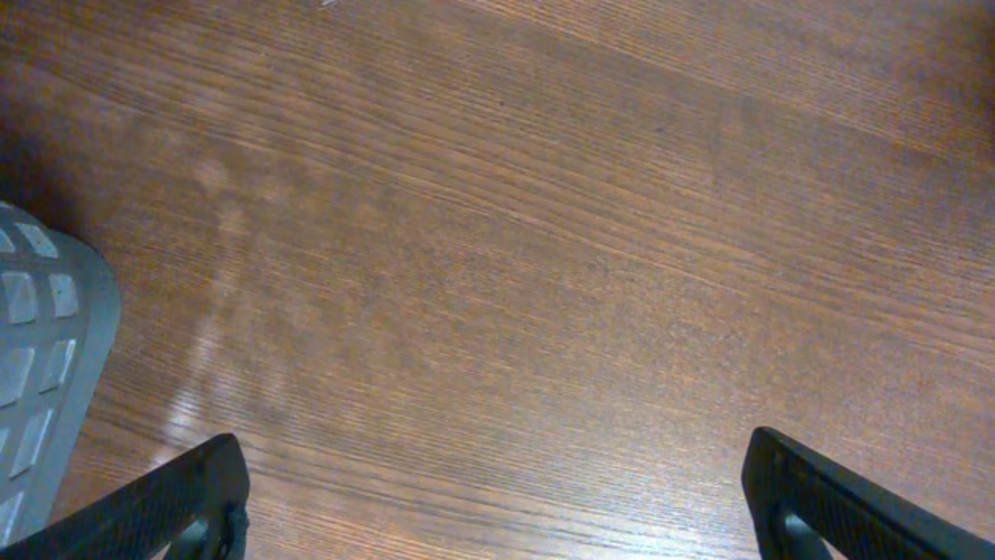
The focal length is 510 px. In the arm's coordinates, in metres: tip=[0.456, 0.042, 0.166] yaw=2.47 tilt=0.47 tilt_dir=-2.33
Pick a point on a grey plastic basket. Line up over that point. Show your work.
Grey plastic basket: pixel (59, 302)
Where the gripper would land: (481, 349)
Gap right in the picture: about -0.172 m
Gap up in the picture: about 0.023 m
Picture right, in the arm's axes = (cos(yaw), sin(yaw)) = (cos(2.47), sin(2.47)) = (-0.783, 0.622)
Picture up, in the arm's axes = (-sin(yaw), cos(yaw)) = (-0.622, -0.783)
Move = gap right * picture right + gap up * picture up = -0.172 * (-0.783, 0.622) + 0.023 * (-0.622, -0.783) = (0.120, -0.125) m
Goal = tip + move = (0.456, 0.042) + (0.120, -0.125) = (0.576, -0.083) m
Distance to move = sqrt(0.120^2 + (-0.125)^2) = 0.173 m
Lined up before the move (within 0.02 m)? 0.173 >= 0.02, so no
